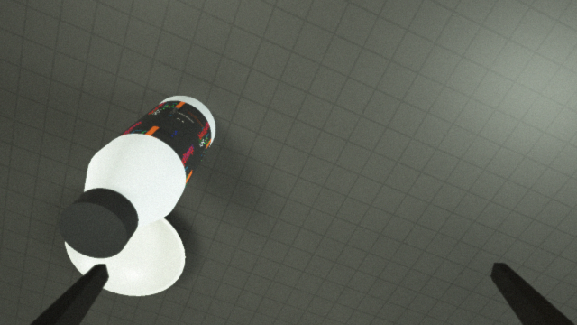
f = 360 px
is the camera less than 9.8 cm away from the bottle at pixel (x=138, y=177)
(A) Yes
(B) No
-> (B) No
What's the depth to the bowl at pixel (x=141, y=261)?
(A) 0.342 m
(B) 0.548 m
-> (A) 0.342 m
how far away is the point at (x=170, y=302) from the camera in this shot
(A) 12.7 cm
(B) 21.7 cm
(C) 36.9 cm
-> (C) 36.9 cm
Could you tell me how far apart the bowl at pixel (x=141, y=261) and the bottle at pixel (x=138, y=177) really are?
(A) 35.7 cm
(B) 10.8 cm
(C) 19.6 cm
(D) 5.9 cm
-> (C) 19.6 cm
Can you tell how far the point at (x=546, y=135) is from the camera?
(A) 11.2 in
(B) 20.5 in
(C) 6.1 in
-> (A) 11.2 in
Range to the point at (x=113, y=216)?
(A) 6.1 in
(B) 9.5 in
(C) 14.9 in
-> (A) 6.1 in
